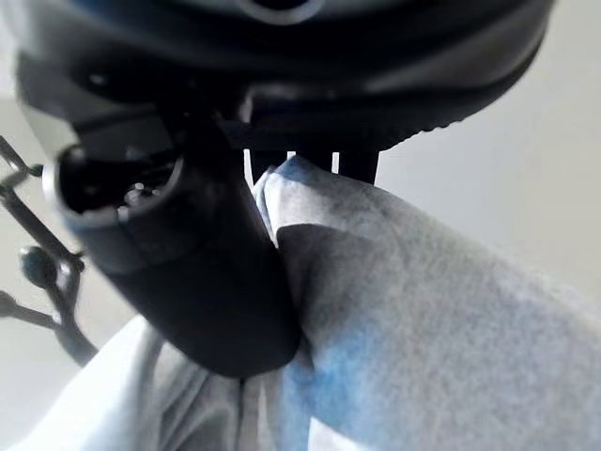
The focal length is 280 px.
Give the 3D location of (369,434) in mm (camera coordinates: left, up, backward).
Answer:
(-18, -52, -74)

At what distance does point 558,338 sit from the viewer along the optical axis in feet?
0.24

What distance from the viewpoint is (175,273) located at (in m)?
0.06

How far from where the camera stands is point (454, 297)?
0.262 feet

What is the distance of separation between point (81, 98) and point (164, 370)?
0.230 feet

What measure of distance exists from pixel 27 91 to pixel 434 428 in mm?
117

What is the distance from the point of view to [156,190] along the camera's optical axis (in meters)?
0.06

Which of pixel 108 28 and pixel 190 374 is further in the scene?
pixel 190 374

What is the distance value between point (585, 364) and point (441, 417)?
0.04 meters

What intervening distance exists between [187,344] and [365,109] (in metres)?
0.07

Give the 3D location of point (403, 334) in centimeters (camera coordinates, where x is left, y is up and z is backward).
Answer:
(-2.8, -2.7, -7.7)

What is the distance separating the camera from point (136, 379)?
0.08 m

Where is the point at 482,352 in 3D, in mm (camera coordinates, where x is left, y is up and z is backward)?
(-48, -31, -75)

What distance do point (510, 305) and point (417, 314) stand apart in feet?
0.08

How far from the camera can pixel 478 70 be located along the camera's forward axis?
0.201ft

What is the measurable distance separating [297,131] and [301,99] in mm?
11

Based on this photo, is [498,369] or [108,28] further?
[498,369]

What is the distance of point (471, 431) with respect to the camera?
0.07 m

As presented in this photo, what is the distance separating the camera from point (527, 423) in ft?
0.22

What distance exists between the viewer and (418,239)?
85 millimetres

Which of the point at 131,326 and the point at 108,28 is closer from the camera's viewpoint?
the point at 108,28
